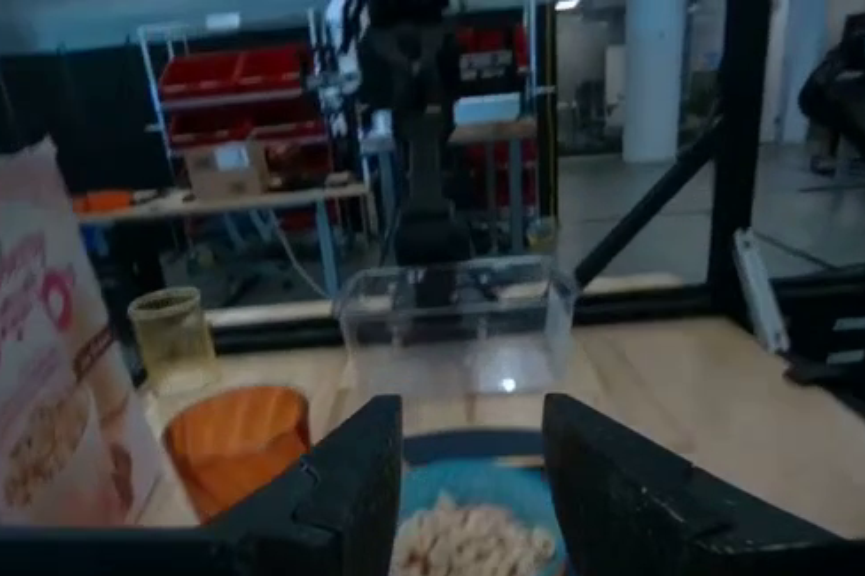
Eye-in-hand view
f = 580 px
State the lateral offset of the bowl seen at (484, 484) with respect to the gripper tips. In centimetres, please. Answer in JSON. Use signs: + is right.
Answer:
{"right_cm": 2.5}
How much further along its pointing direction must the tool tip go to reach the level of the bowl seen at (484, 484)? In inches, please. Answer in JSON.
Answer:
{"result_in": 8.9}
